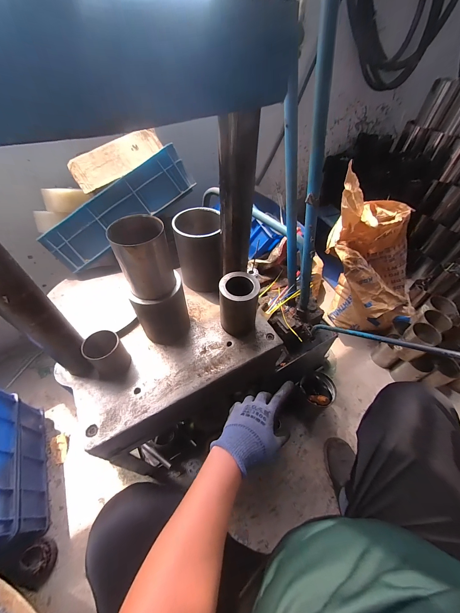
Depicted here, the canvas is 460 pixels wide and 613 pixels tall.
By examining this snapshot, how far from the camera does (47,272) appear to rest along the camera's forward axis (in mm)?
949

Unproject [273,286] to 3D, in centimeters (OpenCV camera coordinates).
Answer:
(15.1, -6.9, 82.8)

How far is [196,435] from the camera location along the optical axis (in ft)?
2.623

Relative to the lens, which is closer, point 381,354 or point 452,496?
point 452,496

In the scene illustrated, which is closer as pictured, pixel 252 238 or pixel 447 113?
pixel 252 238

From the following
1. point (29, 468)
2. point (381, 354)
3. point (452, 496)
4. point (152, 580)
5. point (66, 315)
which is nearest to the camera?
point (152, 580)

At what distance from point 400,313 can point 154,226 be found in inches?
43.02

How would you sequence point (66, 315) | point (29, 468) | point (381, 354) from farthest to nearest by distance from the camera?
point (381, 354), point (29, 468), point (66, 315)

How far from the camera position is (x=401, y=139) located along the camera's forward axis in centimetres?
126.1

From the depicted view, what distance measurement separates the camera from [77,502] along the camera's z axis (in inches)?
28.59

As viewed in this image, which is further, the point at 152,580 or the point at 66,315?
the point at 66,315

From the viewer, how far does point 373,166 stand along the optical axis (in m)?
1.291

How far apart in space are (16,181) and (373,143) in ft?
5.287

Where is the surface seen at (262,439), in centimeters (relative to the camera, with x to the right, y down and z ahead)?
(5.6, 22.6, 40.0)

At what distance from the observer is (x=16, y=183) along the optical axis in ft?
2.453

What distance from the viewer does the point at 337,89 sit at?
1026mm

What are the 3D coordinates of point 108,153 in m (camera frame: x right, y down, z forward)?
(-0.320, -0.403, 0.633)

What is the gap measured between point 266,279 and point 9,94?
0.693 metres

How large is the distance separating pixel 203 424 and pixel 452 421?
2.177 ft

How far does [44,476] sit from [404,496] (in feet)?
3.233

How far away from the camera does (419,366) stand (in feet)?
2.944

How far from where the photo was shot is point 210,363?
54.5 centimetres

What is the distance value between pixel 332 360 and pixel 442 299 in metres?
0.498
